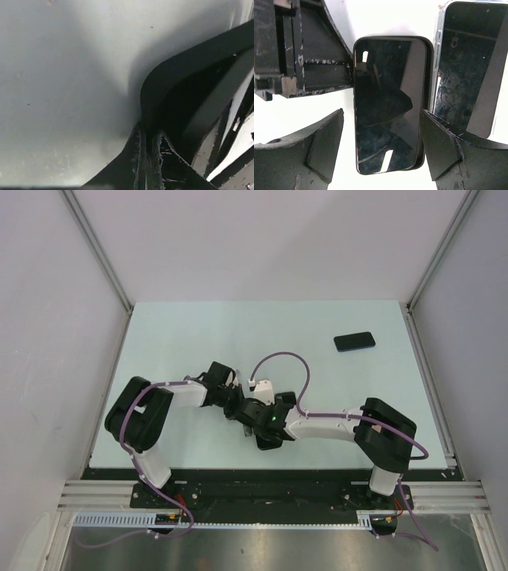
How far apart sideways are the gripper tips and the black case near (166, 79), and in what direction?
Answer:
0.3 inches to the right
